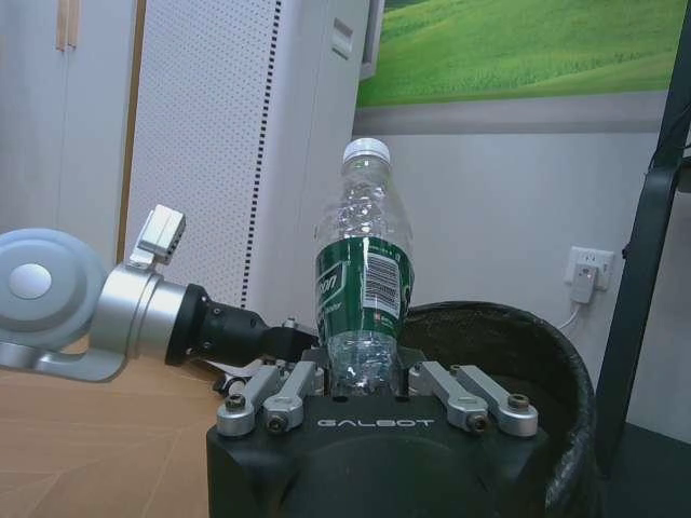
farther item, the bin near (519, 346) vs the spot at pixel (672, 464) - The spot at pixel (672, 464)
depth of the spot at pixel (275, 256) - 930 mm
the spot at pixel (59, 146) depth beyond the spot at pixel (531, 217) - 409 mm
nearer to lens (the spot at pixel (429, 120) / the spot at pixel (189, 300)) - The spot at pixel (189, 300)
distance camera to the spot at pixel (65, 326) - 294 mm
